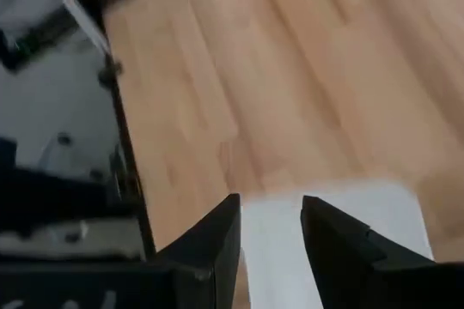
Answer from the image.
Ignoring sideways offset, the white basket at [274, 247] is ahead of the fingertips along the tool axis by 201 millimeters.
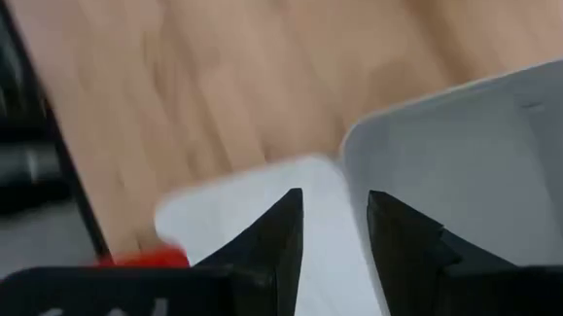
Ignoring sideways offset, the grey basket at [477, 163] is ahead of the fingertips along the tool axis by 182 millimeters.
